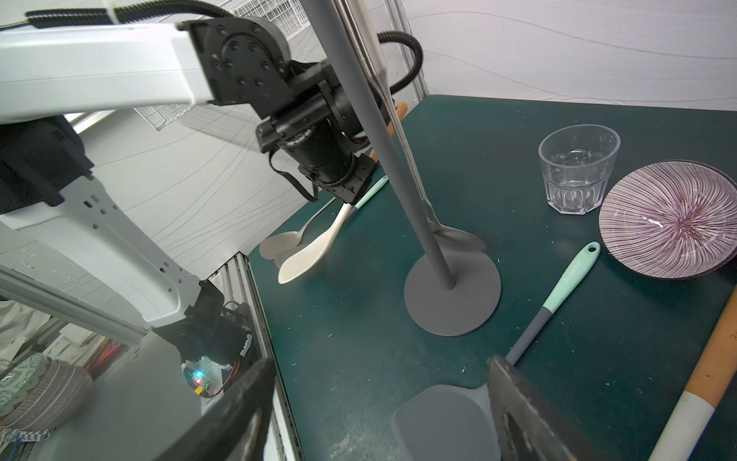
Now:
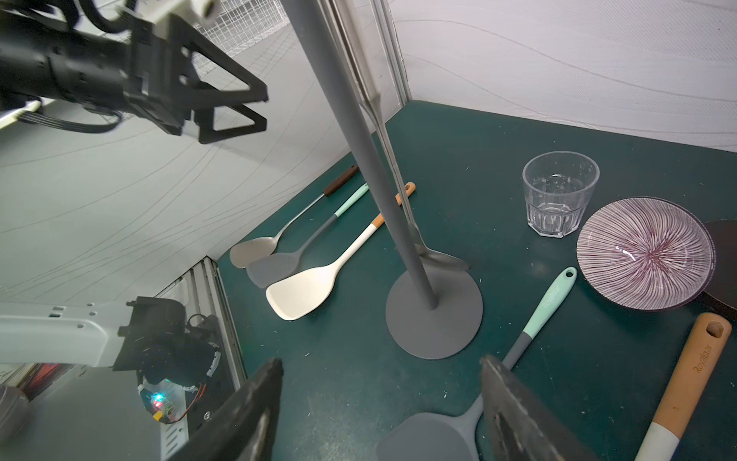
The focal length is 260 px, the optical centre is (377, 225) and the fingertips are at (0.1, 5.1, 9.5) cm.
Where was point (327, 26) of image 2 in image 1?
[334, 7]
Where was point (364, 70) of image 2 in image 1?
[369, 47]
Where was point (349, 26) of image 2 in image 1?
[356, 11]
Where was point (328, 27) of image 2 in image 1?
[335, 7]
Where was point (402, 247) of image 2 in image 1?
[418, 228]
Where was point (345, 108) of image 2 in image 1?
[354, 84]
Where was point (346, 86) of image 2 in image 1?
[351, 60]
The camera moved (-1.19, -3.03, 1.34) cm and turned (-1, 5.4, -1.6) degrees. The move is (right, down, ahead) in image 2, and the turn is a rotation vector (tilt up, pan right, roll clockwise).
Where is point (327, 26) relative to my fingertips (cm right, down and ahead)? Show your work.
Same point in image 1: (334, 7)
Lens distortion: small, but non-square pixels can throw off triangulation
Estimated depth ≈ 15.2 cm
Right of the camera ≈ -3.0 cm
Down from the camera ≈ -10.9 cm
Offset = (right, down, depth) − fingertips = (-3.0, -10.9, 15.2) − (0.1, 5.1, 9.5) = (-3.1, -16.0, 5.7) cm
Is that point where the fingertips would close? no
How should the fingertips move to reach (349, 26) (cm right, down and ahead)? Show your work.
Same point in image 1: (356, 11)
Lens distortion: small, but non-square pixels can throw off triangulation
Estimated depth ≈ 17.2 cm
Right of the camera ≈ -1.9 cm
Down from the camera ≈ -12.3 cm
Offset = (right, down, depth) − fingertips = (-1.9, -12.3, 17.2) − (0.1, 5.1, 9.5) = (-2.0, -17.4, 7.7) cm
Is that point where the fingertips would close? no
